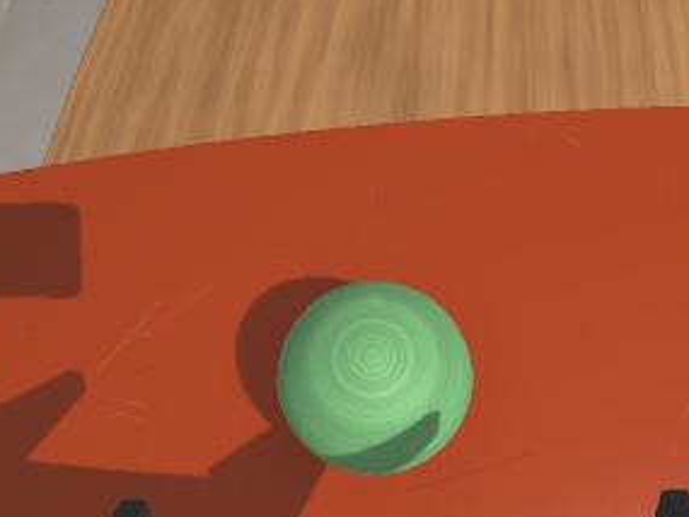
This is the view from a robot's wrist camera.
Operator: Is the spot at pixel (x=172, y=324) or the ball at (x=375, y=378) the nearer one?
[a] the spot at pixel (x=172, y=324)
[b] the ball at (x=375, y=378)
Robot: [b]
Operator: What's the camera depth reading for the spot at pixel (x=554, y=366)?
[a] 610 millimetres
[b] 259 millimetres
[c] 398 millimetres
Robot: [b]
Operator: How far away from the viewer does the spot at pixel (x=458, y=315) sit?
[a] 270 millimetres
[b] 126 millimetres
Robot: [a]
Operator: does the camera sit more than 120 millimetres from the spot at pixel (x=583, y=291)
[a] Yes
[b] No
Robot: [a]
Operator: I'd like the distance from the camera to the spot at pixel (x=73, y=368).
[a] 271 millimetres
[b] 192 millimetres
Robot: [a]
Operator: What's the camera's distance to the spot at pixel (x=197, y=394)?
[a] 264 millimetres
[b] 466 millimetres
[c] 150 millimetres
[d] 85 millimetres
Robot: [a]
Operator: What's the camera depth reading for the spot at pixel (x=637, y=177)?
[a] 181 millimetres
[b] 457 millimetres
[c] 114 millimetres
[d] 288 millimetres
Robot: [d]
